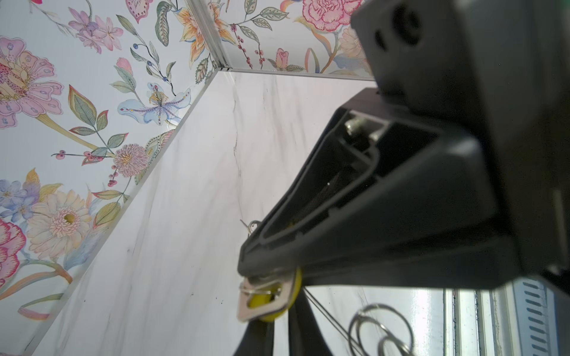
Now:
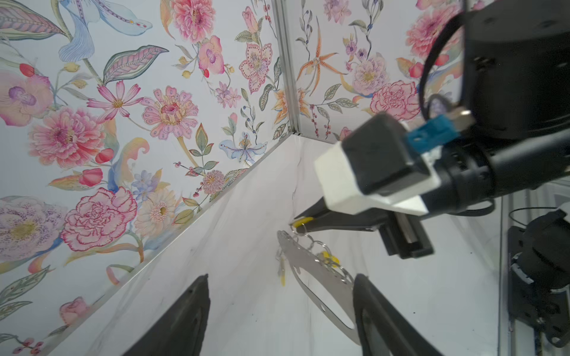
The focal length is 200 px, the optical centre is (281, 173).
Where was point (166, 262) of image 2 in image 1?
[101, 274]
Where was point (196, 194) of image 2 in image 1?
[112, 182]
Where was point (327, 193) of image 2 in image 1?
moved
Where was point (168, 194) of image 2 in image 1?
[67, 197]
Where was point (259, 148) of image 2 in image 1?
[181, 99]
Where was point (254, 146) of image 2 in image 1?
[173, 98]
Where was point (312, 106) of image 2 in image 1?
[233, 26]
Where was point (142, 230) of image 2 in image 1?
[50, 251]
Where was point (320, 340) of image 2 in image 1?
hidden
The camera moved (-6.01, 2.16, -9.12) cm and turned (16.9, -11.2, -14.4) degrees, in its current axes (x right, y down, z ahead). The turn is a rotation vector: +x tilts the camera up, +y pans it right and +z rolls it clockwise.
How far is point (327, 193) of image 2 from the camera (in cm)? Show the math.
Same point in image 1: it moved, so can't triangulate
Depth ≈ 10.9 cm
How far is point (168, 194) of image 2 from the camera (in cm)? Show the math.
Same point in image 1: (67, 197)
Lens distortion: small
Without the rotation = (67, 197) rotated by (-16.9, 11.2, 14.4) degrees = (125, 206)
Disparity in x = 125 − 168 = -43 px
Pixels from centre = 125 − 281 = -156 px
Depth = (focal length × move right − pixels from centre × move ahead) ÷ disparity = (200 × (-6.01) − (-156) × (-9.12)) ÷ (-43) = (-1202 − 1422.72) ÷ (-43) = -2624.72 ÷ (-43) = 61.0 cm
